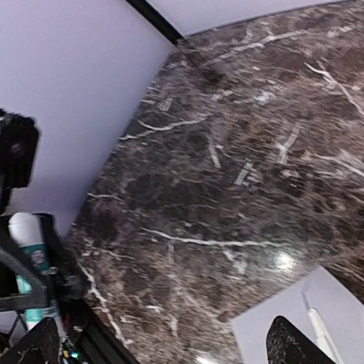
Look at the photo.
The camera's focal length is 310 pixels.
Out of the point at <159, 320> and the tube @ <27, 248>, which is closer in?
The tube @ <27, 248>.
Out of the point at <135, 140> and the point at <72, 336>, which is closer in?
The point at <72, 336>.
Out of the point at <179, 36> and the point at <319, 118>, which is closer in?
The point at <319, 118>.
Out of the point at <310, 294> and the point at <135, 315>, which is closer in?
The point at <310, 294>.
